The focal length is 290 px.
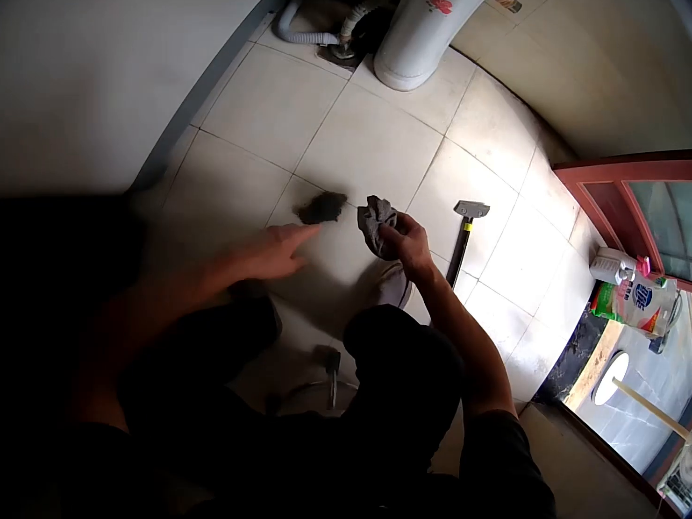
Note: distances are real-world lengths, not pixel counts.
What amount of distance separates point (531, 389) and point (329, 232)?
39.94 inches

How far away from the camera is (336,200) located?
0.71 m

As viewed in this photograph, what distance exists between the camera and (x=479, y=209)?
74.4 cm

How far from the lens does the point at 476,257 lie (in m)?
0.77

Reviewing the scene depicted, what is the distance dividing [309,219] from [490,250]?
1.737 ft

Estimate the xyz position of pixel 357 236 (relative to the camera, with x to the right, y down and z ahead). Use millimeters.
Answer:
(29, -60, 740)

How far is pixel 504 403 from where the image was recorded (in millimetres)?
332

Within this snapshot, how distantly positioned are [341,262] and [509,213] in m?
0.53

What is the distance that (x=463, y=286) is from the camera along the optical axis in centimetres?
78.6

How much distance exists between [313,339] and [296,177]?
17.66 inches

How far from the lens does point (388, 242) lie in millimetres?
529

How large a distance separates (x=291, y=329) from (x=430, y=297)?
0.44 metres

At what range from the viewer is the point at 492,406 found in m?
0.32

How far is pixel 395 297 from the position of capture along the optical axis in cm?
71.4

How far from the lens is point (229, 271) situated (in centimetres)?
33.5

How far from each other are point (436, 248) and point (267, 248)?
0.53 metres

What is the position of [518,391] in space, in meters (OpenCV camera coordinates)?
(0.685, 0.519, 0.898)

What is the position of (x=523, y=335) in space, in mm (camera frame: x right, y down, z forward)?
(631, 270, 850)
